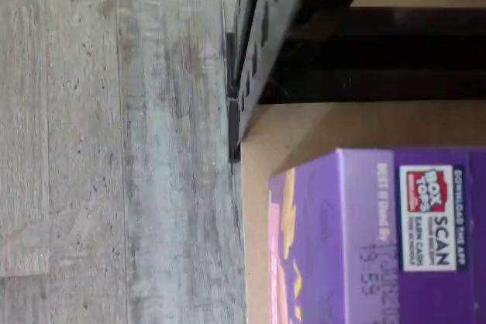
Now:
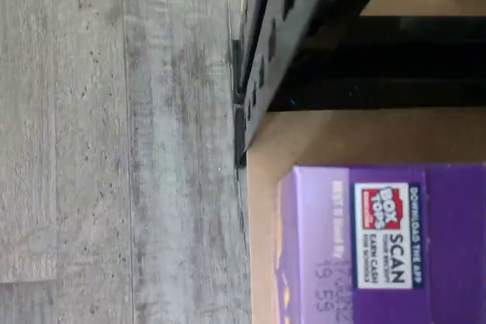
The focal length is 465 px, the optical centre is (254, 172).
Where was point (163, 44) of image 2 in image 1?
[156, 37]
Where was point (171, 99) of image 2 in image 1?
[165, 93]
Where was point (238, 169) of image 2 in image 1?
[232, 163]
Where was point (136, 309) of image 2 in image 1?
[129, 304]
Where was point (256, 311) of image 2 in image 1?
[251, 304]
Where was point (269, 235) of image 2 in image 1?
[263, 228]
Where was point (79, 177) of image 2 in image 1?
[72, 170]
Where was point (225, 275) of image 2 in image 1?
[220, 269]
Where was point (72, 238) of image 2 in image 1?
[65, 232]
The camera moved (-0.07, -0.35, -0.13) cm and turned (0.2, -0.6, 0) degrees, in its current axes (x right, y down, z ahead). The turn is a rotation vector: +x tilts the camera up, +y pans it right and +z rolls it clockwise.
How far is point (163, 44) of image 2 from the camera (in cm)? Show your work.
Match in image 1: (156, 37)
Lens distortion: small
Corrected for the turn = (156, 37) rotated by (-0.2, 0.6, 0) degrees = (161, 39)
Shift in y = 39 - 44 = -5 px, too small to triangulate
Depth ≈ 38.8 cm
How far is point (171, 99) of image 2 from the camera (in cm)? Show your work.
Match in image 1: (165, 93)
Lens distortion: small
Corrected for the turn = (165, 93) rotated by (-0.2, 0.6, 0) degrees = (170, 95)
Shift in y = 95 - 99 = -4 px, too small to triangulate
Depth ≈ 38.5 cm
